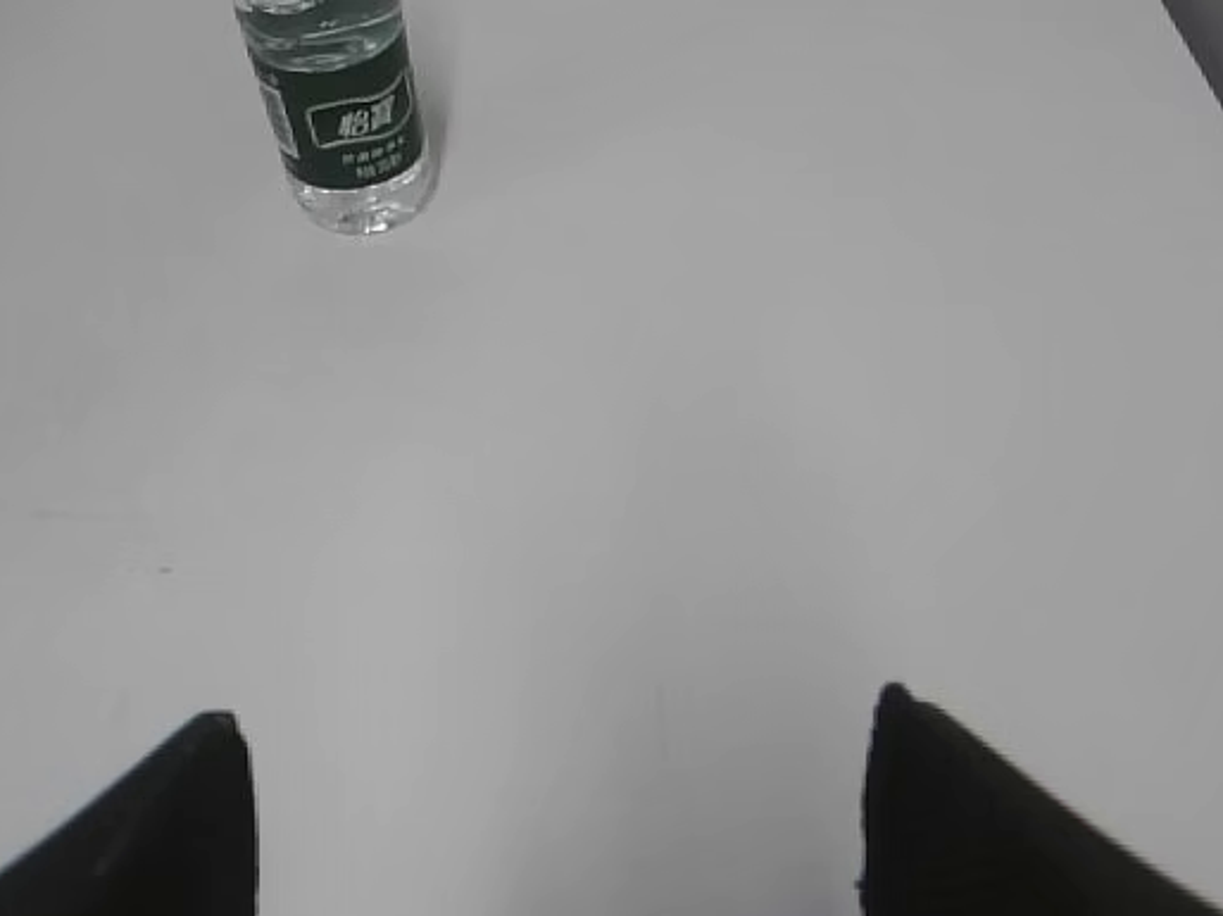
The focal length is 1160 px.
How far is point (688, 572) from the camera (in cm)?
39.1
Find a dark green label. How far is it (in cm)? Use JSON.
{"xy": [343, 124], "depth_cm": 44.3}
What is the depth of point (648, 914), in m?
0.328
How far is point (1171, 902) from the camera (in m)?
0.084
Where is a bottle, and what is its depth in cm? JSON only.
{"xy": [329, 58], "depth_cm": 42.3}
